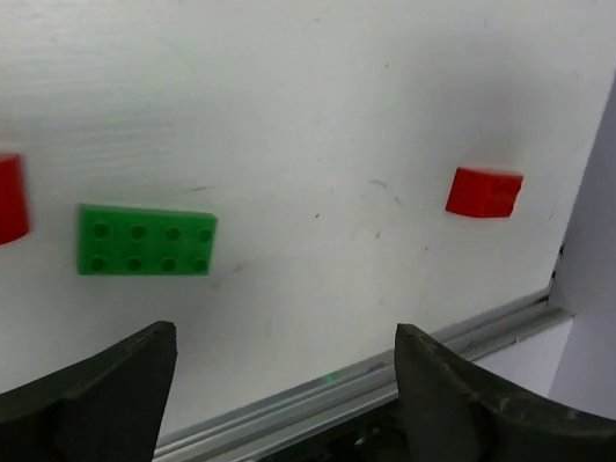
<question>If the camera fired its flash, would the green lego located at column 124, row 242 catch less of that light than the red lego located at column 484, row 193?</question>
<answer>No</answer>
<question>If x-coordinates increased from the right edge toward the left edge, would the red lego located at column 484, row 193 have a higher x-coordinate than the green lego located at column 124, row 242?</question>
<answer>No</answer>
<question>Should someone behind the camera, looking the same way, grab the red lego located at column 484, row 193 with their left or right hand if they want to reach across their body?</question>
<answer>Left</answer>
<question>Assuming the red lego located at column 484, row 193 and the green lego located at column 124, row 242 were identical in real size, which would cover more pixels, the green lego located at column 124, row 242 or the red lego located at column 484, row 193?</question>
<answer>The green lego</answer>
